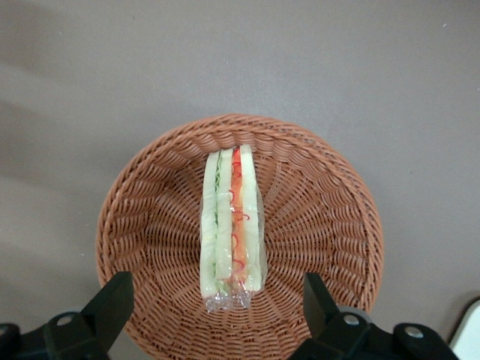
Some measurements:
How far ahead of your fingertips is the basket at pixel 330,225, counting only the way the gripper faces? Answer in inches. 6.6 inches
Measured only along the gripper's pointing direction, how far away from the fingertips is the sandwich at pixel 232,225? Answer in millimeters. 82 millimeters
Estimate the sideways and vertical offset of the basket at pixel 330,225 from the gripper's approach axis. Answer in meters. right by 0.114 meters, then down by 0.023 meters
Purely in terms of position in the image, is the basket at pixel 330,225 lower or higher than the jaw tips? higher
